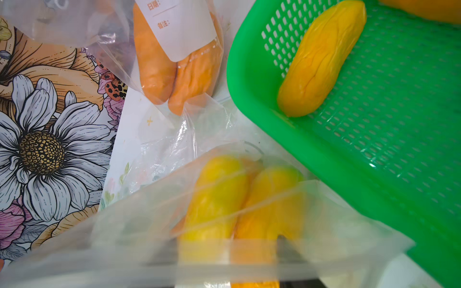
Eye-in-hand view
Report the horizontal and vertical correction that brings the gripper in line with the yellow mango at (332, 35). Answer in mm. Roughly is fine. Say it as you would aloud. one hundred seven millimetres to the right, then one hundred thirteen millimetres up
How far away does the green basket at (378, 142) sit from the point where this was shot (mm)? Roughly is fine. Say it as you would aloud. one hundred sixty-nine millimetres
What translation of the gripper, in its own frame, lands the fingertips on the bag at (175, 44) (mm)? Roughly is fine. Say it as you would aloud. sixty-six millimetres to the left, then one hundred nine millimetres up, then one hundred seventy-three millimetres forward
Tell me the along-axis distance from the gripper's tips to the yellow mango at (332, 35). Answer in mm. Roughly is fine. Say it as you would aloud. one hundred thirty-five millimetres
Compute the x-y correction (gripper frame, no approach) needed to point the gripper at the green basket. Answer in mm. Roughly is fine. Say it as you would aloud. one hundred fifty-eight millimetres to the right, then twenty millimetres up
